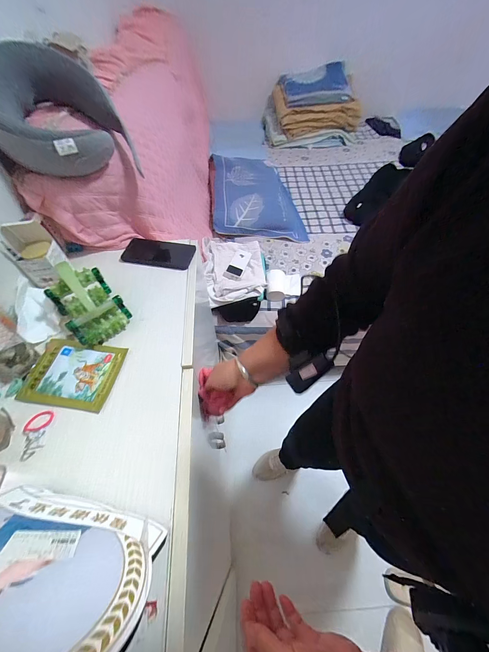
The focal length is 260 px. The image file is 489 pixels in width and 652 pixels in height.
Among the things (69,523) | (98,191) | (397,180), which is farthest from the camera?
(397,180)

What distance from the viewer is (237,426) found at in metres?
1.176

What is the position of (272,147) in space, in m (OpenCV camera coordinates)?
(0.194, -1.248, 1.843)

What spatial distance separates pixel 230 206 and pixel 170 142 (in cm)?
51.2

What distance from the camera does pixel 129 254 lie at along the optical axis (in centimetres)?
59.6

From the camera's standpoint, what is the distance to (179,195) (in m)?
0.840

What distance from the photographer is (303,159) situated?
1.781m

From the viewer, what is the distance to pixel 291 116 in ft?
5.992

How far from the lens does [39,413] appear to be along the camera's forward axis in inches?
15.85

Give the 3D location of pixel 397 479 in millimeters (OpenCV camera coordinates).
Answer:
(204, 205, 352)

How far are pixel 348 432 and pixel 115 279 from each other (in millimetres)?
524

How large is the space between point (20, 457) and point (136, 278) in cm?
36.2

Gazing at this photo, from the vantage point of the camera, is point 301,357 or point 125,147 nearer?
point 301,357

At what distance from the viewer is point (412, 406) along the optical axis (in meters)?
0.367

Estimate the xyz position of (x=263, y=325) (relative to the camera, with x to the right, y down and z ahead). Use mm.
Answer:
(74, -1, 1009)

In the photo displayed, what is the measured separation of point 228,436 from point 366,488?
868 mm

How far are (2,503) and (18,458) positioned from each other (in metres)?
0.083

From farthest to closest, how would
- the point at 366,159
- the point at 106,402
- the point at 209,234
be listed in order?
the point at 366,159 → the point at 209,234 → the point at 106,402

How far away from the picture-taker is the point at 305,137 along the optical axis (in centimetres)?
186.7

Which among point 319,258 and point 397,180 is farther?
point 397,180

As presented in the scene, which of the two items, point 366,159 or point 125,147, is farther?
point 366,159

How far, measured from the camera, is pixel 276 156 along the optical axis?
5.899 feet

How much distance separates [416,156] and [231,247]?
4.811 feet
